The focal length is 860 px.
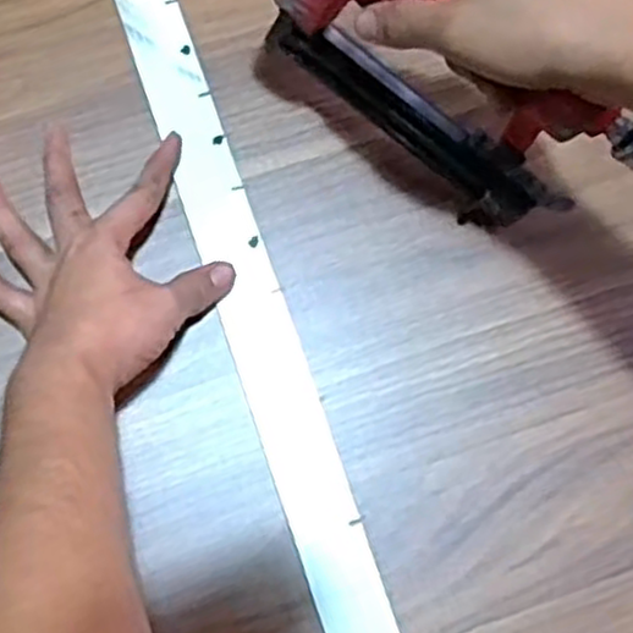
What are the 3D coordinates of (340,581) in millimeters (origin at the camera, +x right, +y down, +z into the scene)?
(13, 153, 518)

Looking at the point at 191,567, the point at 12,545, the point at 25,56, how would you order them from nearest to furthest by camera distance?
the point at 12,545 < the point at 191,567 < the point at 25,56

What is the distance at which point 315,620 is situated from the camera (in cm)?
51.3

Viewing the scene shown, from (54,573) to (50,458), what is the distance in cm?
6.7

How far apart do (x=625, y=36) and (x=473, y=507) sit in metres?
0.29

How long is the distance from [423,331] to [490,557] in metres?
0.14

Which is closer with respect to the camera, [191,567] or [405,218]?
[191,567]

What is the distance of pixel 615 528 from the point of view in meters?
0.55

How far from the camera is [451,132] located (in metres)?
0.53

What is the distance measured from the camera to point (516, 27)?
15.65 inches

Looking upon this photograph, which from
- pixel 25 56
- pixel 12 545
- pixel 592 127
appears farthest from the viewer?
pixel 25 56

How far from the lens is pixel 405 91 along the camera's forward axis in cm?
52.6

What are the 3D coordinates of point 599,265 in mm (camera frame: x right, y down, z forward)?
(183, -34, 582)

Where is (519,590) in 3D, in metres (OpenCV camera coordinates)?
(0.119, 0.162, 0.538)

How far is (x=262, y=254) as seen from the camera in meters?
0.56

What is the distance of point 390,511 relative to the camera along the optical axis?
21.03 inches

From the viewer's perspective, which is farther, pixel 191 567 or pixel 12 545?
pixel 191 567

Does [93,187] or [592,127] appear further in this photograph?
[93,187]

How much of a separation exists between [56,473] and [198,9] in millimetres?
362

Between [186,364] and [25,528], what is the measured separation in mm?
219

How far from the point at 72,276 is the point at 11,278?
0.09 meters

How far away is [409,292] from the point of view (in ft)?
1.86

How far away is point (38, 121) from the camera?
1.821 ft
